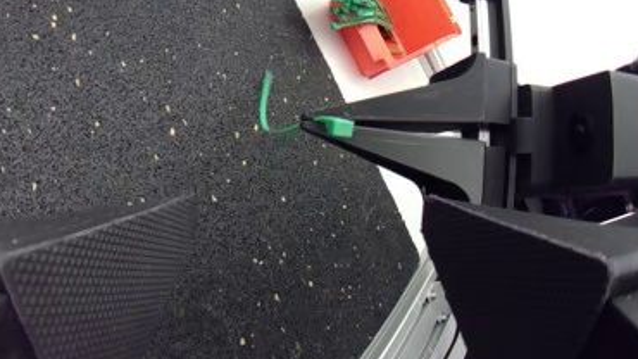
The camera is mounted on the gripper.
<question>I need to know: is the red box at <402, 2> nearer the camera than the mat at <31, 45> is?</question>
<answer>No</answer>
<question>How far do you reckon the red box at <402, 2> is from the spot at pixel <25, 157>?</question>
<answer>64.5 centimeters</answer>
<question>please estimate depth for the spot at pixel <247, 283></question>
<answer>31.5 centimeters</answer>
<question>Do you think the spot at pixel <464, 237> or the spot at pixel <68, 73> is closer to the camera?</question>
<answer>The spot at pixel <464, 237></answer>
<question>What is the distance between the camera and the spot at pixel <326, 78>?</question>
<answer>47.7 centimeters</answer>
